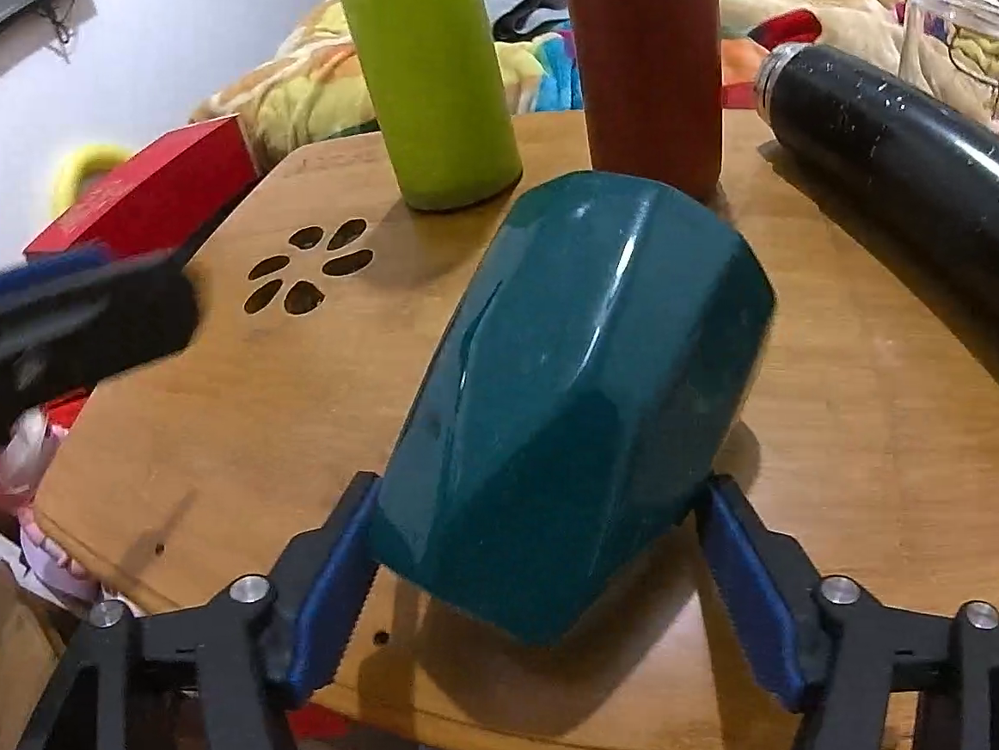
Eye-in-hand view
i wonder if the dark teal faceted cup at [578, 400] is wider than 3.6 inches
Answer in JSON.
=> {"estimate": false}
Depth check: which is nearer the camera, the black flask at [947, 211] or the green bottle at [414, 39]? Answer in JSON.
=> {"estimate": "black flask"}
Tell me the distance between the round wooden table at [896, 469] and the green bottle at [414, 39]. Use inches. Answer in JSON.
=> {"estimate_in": 9.2}
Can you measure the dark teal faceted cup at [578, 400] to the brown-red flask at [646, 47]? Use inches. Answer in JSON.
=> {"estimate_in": 5.8}
